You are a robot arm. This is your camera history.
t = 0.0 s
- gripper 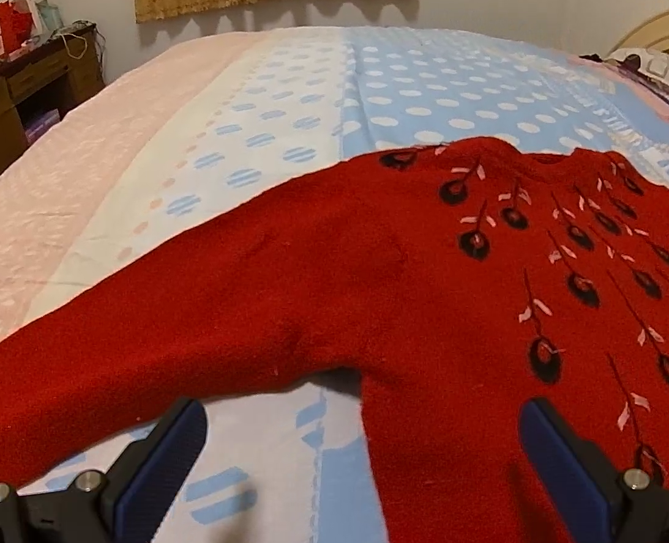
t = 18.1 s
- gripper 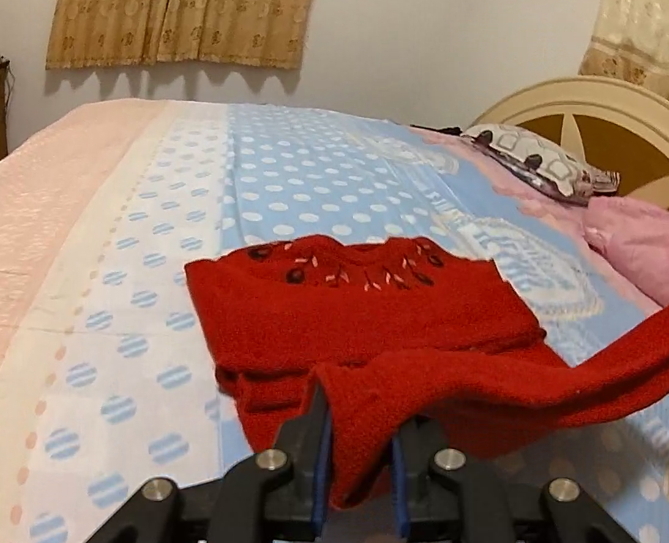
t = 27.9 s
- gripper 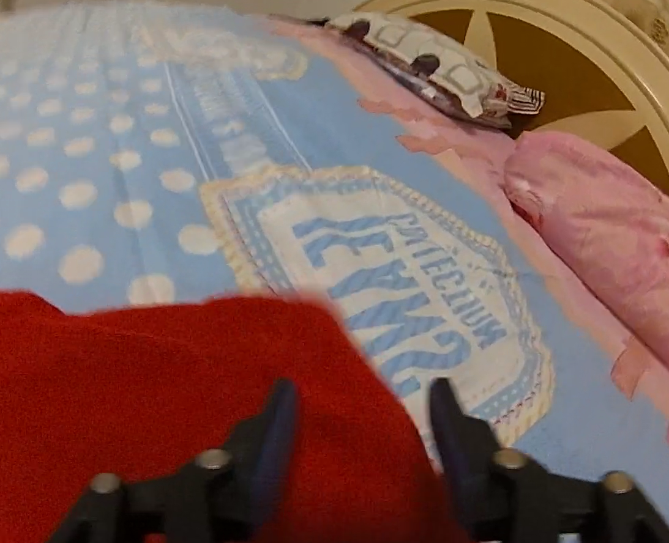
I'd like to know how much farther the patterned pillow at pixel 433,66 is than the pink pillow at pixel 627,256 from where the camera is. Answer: 357 mm
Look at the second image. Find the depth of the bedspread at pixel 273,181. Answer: 677 mm
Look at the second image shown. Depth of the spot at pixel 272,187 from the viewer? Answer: 653 mm
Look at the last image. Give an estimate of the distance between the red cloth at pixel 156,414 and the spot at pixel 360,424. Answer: 93 mm
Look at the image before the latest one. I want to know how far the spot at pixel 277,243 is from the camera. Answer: 463 mm
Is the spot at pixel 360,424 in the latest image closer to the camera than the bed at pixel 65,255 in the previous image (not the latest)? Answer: yes
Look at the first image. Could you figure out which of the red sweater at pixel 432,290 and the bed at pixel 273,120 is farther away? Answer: the bed
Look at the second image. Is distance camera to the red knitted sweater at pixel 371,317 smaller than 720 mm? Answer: yes
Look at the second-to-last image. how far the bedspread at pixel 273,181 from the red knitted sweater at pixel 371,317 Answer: 388 mm
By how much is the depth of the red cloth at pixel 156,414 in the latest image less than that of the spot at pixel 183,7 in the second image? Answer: 1383 mm
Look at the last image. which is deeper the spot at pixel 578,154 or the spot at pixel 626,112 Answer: the spot at pixel 626,112
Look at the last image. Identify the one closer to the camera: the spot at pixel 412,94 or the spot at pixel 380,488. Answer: the spot at pixel 380,488
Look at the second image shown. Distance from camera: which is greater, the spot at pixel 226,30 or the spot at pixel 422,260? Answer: the spot at pixel 226,30
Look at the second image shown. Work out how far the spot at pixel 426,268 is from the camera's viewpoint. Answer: 508 mm
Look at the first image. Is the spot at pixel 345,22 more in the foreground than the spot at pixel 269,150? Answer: no
